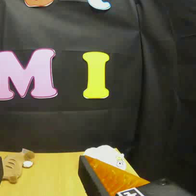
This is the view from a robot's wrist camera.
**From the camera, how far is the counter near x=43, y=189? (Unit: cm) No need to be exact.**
About 45 centimetres

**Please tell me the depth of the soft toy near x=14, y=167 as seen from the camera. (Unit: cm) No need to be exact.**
About 49 centimetres

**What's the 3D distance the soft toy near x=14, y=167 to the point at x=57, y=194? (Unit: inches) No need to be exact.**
About 8 inches

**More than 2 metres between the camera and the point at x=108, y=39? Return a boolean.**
False

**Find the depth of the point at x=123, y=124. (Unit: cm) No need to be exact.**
About 104 centimetres

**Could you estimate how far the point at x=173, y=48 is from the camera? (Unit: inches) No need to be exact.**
About 35 inches

